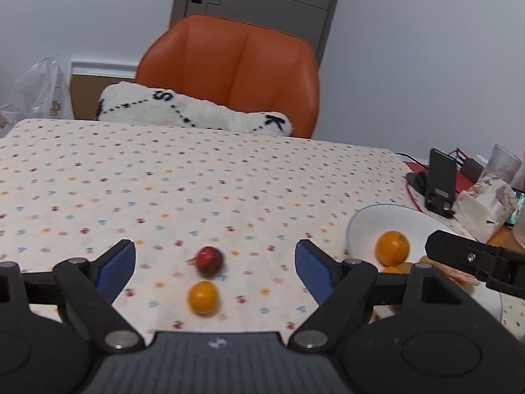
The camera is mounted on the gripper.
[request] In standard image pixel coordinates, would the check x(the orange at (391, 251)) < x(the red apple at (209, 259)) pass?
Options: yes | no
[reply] no
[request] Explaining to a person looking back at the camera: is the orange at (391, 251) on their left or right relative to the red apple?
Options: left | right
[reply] left
